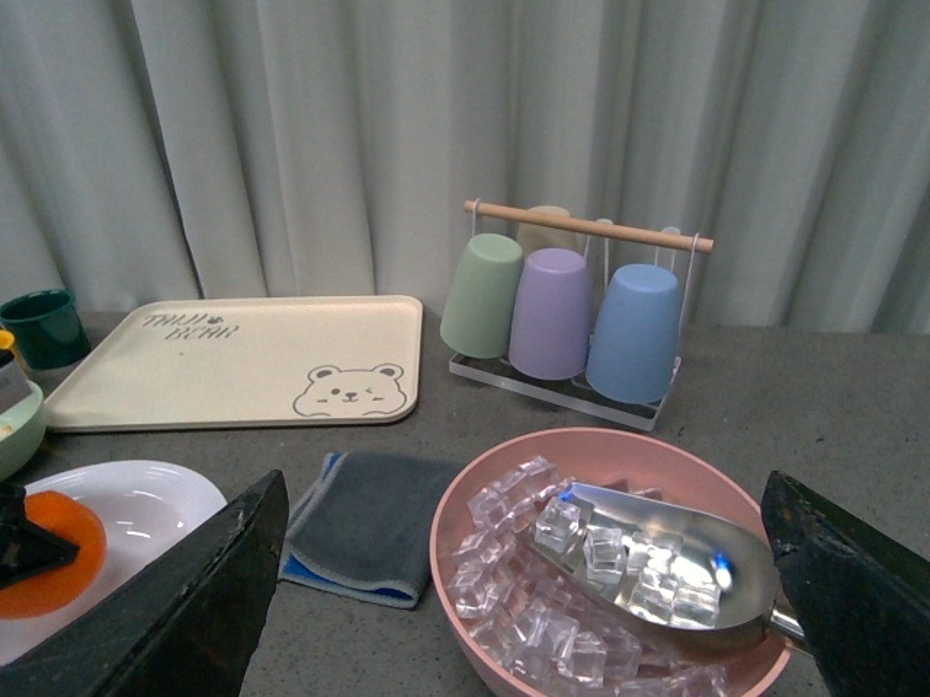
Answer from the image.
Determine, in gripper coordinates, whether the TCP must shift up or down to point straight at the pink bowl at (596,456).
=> Down.
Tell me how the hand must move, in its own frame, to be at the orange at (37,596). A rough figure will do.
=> 27 centimeters left; 24 centimeters down; 15 centimeters forward.
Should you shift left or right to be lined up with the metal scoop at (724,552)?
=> Right.
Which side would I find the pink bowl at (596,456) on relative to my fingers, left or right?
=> Right.
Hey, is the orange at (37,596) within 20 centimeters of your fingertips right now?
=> No.
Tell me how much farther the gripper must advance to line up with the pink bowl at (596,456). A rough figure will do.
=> About 24 centimeters.
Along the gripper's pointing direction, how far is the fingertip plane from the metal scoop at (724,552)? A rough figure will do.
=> About 14 centimeters.
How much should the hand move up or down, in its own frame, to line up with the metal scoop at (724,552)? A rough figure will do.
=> 18 centimeters down.
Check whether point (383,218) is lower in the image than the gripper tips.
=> No.
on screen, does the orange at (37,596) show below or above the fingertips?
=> Below.
